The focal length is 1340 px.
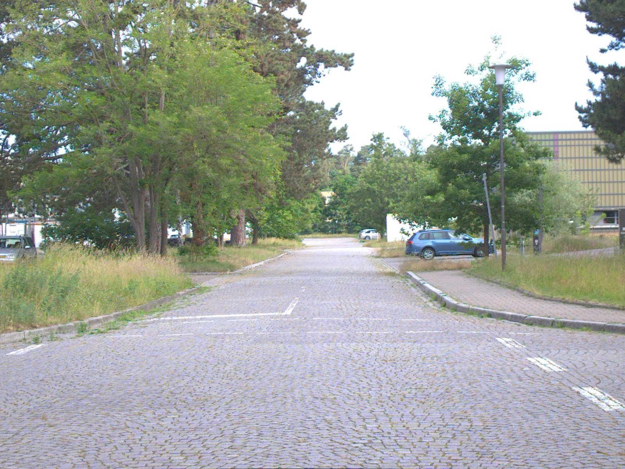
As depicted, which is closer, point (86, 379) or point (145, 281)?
point (86, 379)

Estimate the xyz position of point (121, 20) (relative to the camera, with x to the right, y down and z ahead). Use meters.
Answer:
(-7.05, -7.84, 49.26)

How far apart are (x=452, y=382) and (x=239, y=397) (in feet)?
7.05

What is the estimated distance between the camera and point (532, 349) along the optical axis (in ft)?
53.3

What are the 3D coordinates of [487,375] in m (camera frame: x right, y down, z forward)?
(1.73, 1.38, 13.27)

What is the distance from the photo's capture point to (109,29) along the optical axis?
48501mm

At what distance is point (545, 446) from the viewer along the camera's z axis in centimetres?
893

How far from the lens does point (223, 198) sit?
161ft

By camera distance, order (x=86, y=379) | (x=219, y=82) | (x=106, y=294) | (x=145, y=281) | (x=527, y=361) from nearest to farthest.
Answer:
(x=86, y=379) < (x=527, y=361) < (x=106, y=294) < (x=145, y=281) < (x=219, y=82)

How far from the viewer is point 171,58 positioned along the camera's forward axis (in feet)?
162

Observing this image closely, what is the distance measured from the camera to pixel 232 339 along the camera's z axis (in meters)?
18.1

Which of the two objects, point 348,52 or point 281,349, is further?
point 348,52

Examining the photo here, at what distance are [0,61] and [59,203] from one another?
8.38 meters

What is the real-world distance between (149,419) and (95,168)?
38.6m

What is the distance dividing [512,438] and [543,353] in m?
6.53

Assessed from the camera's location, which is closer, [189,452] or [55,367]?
[189,452]

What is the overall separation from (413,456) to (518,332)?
11.3 m

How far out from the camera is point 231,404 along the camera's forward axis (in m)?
11.2

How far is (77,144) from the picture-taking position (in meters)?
58.5

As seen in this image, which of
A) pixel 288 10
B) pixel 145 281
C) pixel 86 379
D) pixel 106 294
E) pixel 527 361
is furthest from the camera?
pixel 288 10

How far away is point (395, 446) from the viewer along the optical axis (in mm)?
9084

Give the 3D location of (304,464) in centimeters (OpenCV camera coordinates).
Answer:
(-5, 141, 825)

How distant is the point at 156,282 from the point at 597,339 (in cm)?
1437
